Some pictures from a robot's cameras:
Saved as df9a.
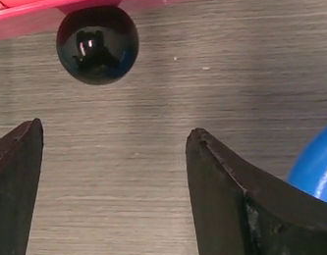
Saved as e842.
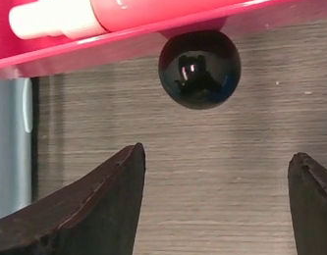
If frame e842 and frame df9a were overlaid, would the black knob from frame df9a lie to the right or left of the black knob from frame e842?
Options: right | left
left
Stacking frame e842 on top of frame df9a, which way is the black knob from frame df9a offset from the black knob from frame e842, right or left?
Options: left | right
left
